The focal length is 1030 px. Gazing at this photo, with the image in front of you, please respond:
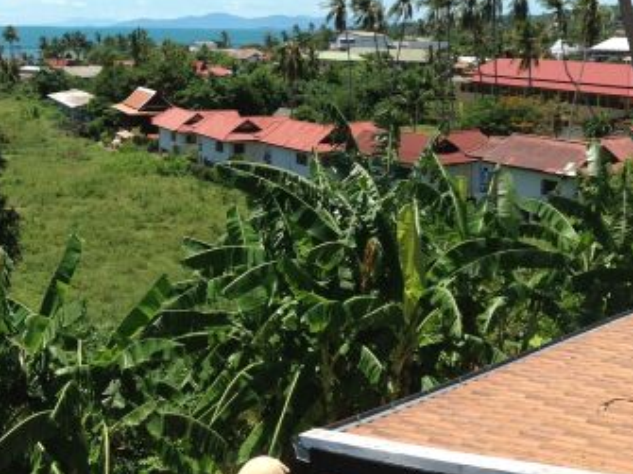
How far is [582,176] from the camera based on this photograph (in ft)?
48.8

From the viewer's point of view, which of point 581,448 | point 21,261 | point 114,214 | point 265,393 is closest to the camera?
point 581,448

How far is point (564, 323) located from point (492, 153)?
26896 mm

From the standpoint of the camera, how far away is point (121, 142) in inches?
2221

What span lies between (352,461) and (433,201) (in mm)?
7390

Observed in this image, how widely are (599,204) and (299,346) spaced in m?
4.67

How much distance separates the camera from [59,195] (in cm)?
4143

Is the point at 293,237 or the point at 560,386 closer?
the point at 560,386

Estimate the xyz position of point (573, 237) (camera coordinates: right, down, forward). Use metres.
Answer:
(2.86, 0.00, 11.66)

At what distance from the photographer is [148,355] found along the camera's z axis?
9.58 m

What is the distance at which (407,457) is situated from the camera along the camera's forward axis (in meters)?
4.66

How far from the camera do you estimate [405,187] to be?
38.3 feet

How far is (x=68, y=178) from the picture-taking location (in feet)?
147

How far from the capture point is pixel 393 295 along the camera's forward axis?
10494 mm

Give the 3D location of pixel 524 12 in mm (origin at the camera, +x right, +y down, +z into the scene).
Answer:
(13386, -14512, 66618)

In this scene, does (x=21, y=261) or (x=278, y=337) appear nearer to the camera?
(x=278, y=337)

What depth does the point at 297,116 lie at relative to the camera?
2203 inches

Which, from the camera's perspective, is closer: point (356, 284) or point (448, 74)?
point (356, 284)

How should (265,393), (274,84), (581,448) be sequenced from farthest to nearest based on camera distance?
(274,84)
(265,393)
(581,448)

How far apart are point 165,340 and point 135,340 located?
304 mm

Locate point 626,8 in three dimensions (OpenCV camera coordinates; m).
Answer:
(0.91, -0.67, 3.04)

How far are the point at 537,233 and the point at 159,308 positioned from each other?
14.4ft

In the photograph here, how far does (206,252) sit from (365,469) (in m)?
6.12
